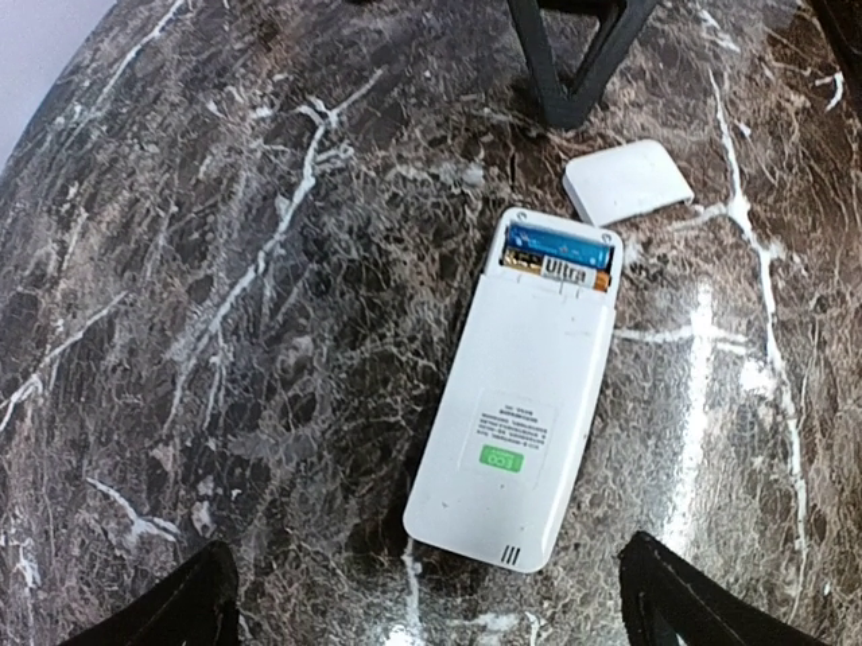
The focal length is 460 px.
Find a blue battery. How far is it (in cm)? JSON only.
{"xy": [536, 241], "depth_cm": 18.0}
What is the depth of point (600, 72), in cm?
15.7
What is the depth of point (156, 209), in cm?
23.9
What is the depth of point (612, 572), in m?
0.150
